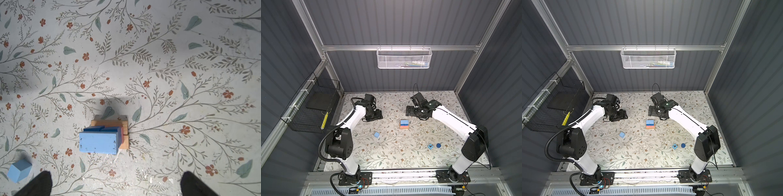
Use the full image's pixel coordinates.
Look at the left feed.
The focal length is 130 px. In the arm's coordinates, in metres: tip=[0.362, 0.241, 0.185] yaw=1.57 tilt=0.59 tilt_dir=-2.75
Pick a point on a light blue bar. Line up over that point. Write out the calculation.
Light blue bar: at (97, 141)
Spot straight below the gripper: (137, 136)
Gap right in the picture: about -0.052 m
Gap up in the picture: about 0.003 m
Picture right, in the arm's axes = (cos(yaw), sin(yaw)) = (cos(1.57), sin(1.57)) = (0.001, 1.000)
Picture up, in the arm's axes = (-sin(yaw), cos(yaw)) = (-1.000, 0.001)
Move = gap right * picture right + gap up * picture up = -0.052 * (0.001, 1.000) + 0.003 * (-1.000, 0.001) = (-0.003, -0.052) m
Goal = tip + move = (0.362, 0.241) + (-0.003, -0.052) = (0.359, 0.189) m
Length of the move = sqrt((-0.003)^2 + (-0.052)^2) = 0.052 m
Already lined up (within 0.02 m)? 0.052 >= 0.02, so no
